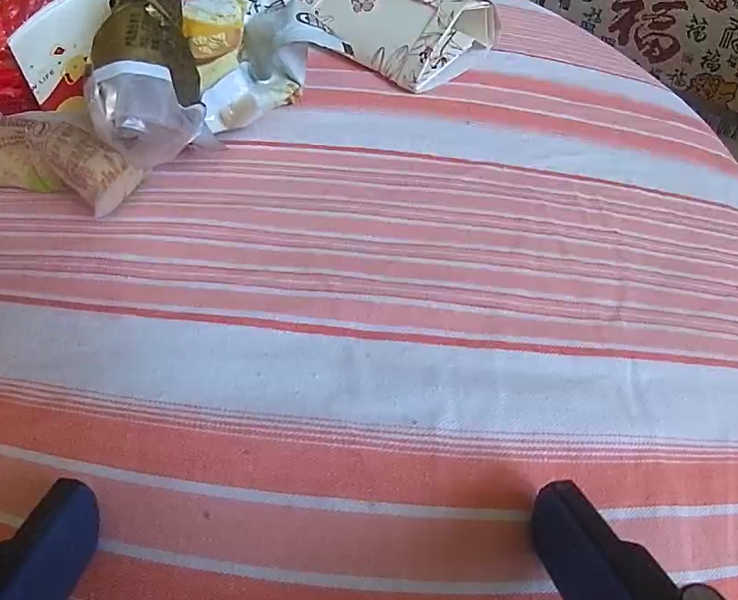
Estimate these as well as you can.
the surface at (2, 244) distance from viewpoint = 143 millimeters.
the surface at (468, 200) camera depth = 168 millimeters.
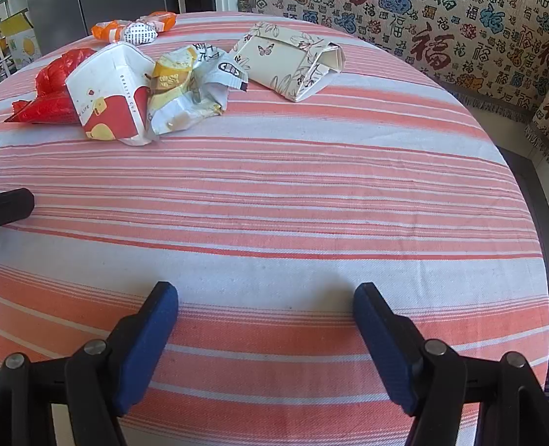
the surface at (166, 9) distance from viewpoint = 639 millimeters.
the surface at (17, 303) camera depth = 100 millimeters.
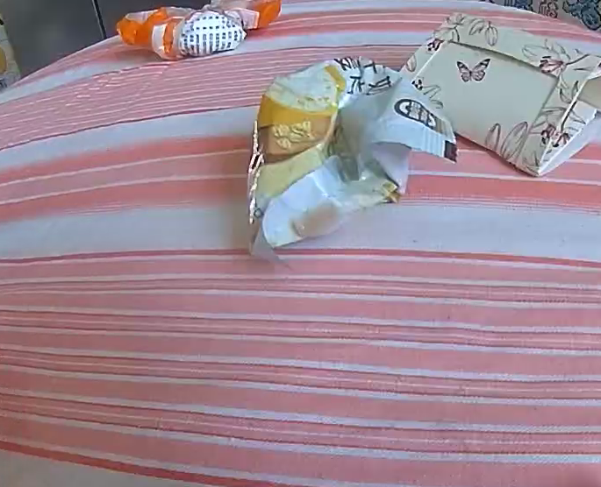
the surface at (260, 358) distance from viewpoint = 138 millimeters.
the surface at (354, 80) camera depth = 167 millimeters.
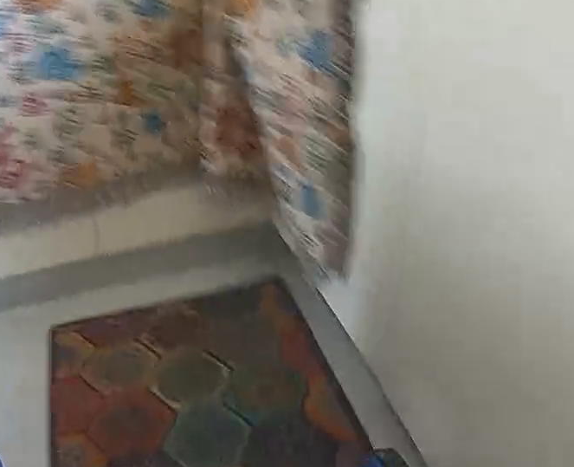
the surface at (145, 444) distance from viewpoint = 663 millimeters.
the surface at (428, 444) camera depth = 533 millimeters.
